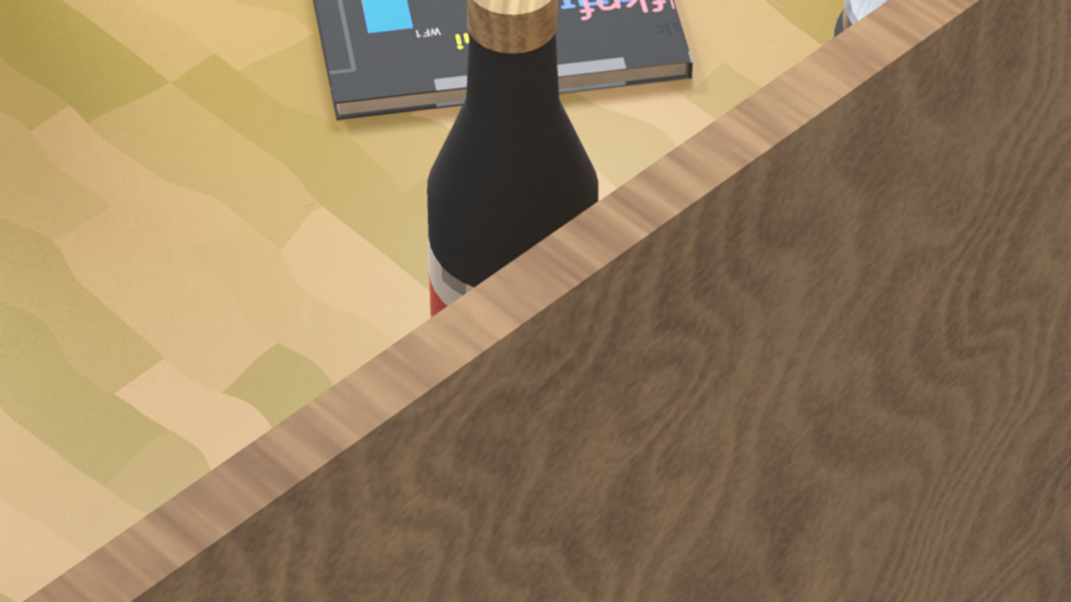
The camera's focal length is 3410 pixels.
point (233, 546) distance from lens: 0.9 m
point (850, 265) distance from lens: 1.1 m
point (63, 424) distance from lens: 1.3 m
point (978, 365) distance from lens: 1.2 m
